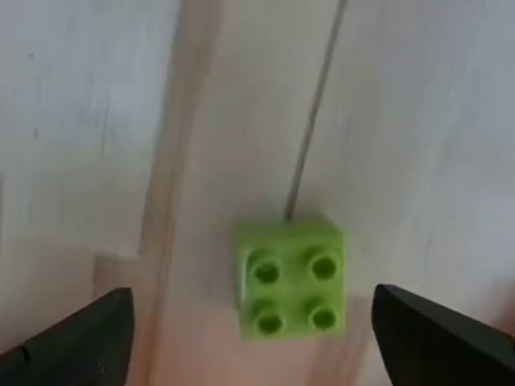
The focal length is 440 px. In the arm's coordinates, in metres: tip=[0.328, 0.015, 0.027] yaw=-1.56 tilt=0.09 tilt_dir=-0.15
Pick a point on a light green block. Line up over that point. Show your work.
Light green block: at (292, 277)
Going straight down, the gripper lands at: (257, 285)
Error right in the image ≈ 0.010 m
Error up in the image ≈ 0.002 m
Image right, in the arm's axes = (cos(yaw), sin(yaw)) = (cos(-1.56), sin(-1.56)) = (0.011, -1.000)
Image up, in the arm's axes = (-sin(yaw), cos(yaw)) = (1.000, 0.011)
Move = error right × image right + error up × image up = 0.010 × (0.011, -1.000) + 0.002 × (1.000, 0.011) = (0.002, -0.010) m
Goal = tip + move = (0.328, 0.015) + (0.002, -0.010) = (0.330, 0.005) m
Distance to move = √(0.002² + (-0.010)²) = 0.010 m
Lined up before moving (within 0.02 m)? 0.010 < 0.02, so yes
